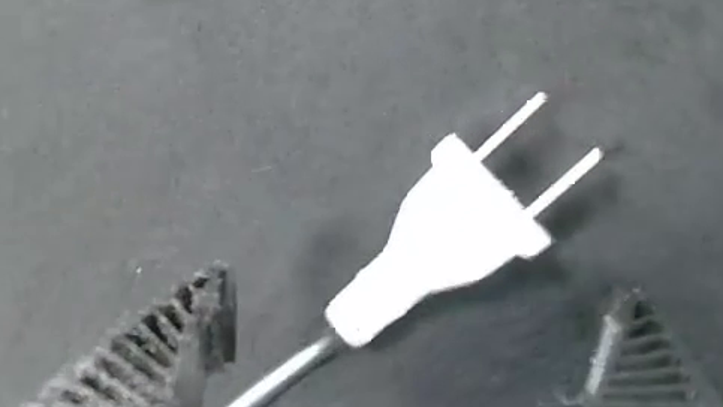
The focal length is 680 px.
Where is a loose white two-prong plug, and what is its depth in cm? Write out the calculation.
Position in the image: (445, 240)
Edges: (428, 169), (484, 276)
Span in the image = √((484 - 428)² + (276 - 169)²) = 121 px
Physical span ≈ 2.1 cm
Depth = focal length · physical span / span in the image = 680 · 2.1 / 121 = 11.8 cm
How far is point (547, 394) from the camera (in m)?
0.12
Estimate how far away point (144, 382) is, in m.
0.10
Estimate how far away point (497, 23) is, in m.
0.13
